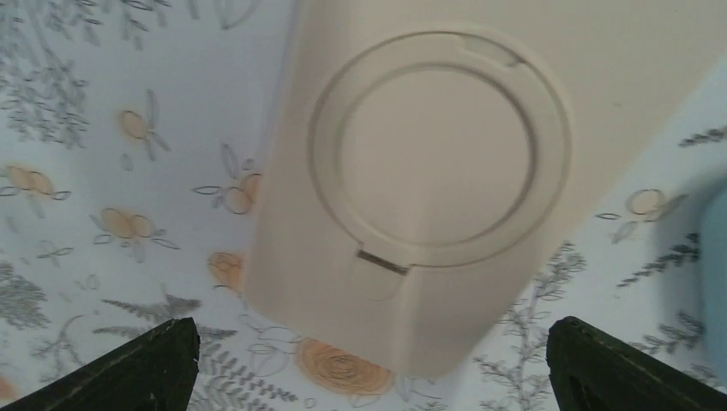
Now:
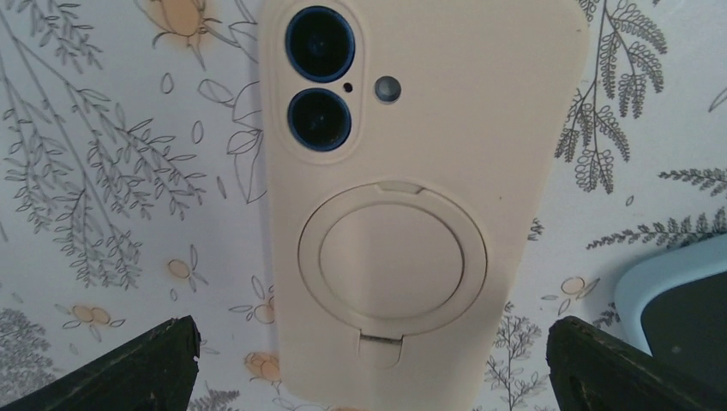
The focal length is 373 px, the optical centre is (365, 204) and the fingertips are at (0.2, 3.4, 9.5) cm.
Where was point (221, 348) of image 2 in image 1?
[182, 242]
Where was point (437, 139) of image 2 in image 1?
out of view
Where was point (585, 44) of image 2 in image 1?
out of view
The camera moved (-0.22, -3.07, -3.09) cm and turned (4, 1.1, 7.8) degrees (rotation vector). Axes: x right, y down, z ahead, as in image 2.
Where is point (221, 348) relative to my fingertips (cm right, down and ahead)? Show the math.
Same point in image 1: (182, 242)
Lens distortion: small
With the camera's turn undone = (182, 242) rotated by (-4, -1.1, -7.8) degrees = (180, 295)
Shift in y = 295 − 348 = -53 px
Pixels from centre = 295 − 204 = 91 px
Depth = (focal length × move down − pixels from centre × move ahead) / shift = (373 × (-3.07) − 91 × (-3.09)) / (-53) = (-1145.11 − (-281.19)) / (-53) = -863.92 / (-53) = 16.3 cm
Right of the camera = (x − centre x) × depth / focal length = (221 − 365) × 16.3 / 373 = -6.3 cm
Down from the camera = (y − centre y) × depth / focal length = (348 − 204) × 16.3 / 373 = 6.3 cm
Offset = (right, down, depth) − fingertips = (-6.3, 6.3, 16.3) − (0.2, 3.4, 9.5) = (-6.5, 2.9, 6.8) cm
Would the fingertips close on that exact spot? no
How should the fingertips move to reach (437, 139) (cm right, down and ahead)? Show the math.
Same point in image 1: out of view, so can't triangulate
Estimated depth ≈ 9.5 cm
Right of the camera = (x − centre x) × depth / focal length = (437 − 365) × 9.5 / 373 = 1.8 cm
Down from the camera = (y − centre y) × depth / focal length = (139 − 204) × 9.5 / 373 = -1.7 cm
Offset = (right, down, depth) − fingertips = (1.8, -1.7, 9.5) − (0.2, 3.4, 9.5) = (1.6, -5.1, 0.0) cm
Would the fingertips close on that exact spot? no
